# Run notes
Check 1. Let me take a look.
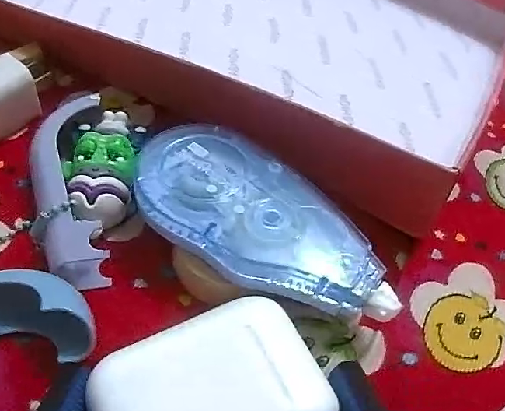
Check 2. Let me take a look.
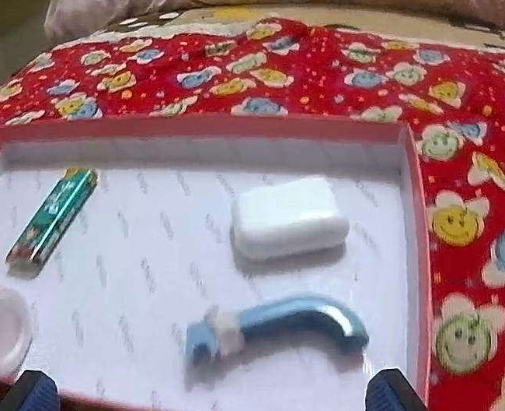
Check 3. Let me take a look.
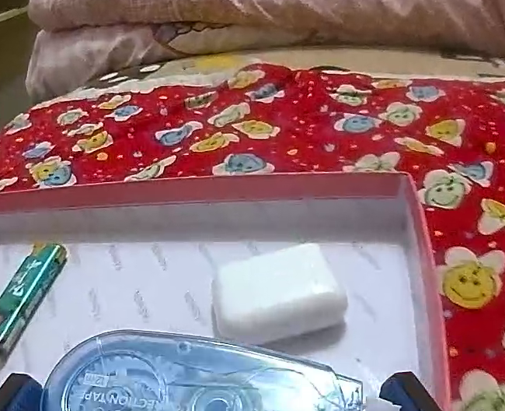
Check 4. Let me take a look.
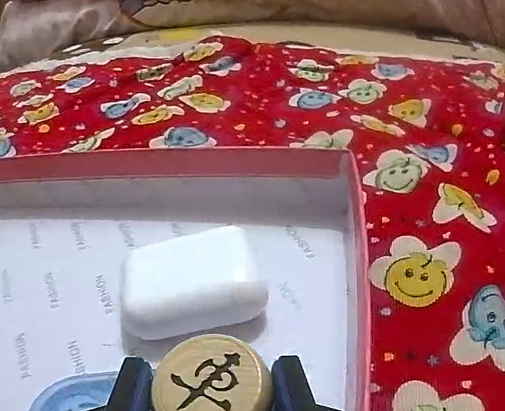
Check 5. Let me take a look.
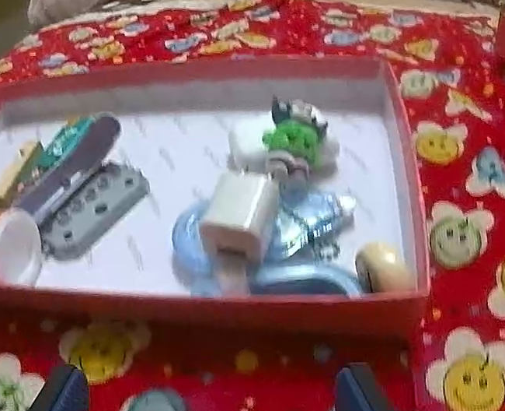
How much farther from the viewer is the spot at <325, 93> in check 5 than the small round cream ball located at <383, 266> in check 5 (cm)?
Something like 12.1 cm.
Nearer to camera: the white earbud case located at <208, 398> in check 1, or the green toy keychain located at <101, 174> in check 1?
The white earbud case is the nearer one.
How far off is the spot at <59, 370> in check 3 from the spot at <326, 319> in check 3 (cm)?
Somewhere around 11.4 cm.
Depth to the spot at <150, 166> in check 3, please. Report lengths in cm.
That's 35.5 cm.
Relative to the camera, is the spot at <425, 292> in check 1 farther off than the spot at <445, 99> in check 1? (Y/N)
N.
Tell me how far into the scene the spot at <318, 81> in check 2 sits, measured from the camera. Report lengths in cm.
Roughly 41.0 cm.
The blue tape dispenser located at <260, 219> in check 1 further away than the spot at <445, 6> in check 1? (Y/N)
N.
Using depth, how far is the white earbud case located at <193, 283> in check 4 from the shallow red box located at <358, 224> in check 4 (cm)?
Close to 6.5 cm.
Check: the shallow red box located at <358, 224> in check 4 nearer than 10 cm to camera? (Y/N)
N.
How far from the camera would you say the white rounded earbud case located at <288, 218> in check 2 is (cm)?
Somewhere near 22.7 cm.
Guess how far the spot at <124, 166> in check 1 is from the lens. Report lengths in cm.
The spot at <124, 166> in check 1 sits about 14.8 cm away.
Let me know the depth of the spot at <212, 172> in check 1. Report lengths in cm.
Depth: 13.8 cm.
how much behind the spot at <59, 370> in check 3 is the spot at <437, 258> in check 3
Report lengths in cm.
The spot at <437, 258> in check 3 sits 11.4 cm further back.
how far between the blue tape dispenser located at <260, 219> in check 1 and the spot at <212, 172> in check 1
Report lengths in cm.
I'd say 2.1 cm.
